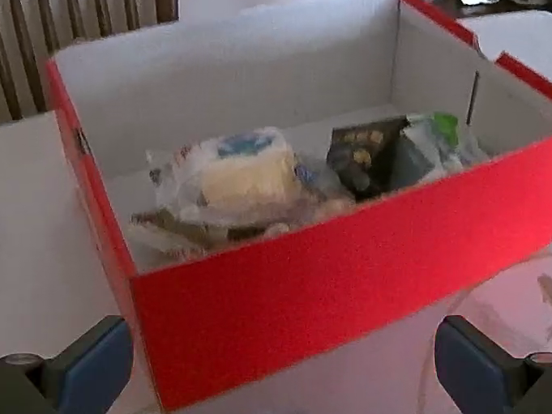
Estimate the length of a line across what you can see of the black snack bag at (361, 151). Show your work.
True size ≈ 4.1 cm
Edge pixels: (331, 143), (393, 161)
Size in pixels = √((393 - 331)² + (161 - 143)²) = 65 px
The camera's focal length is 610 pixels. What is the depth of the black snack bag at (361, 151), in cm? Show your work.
Depth = focal length × true size / size in pixels = 610 × 4.1 / 65 = 38.5 cm
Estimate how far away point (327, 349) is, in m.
0.325
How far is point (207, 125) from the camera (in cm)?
45.4
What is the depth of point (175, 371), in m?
0.271
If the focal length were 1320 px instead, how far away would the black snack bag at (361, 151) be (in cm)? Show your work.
Depth = focal length × true size / size in pixels = 1320 × 4.1 / 65 = 83.3 cm
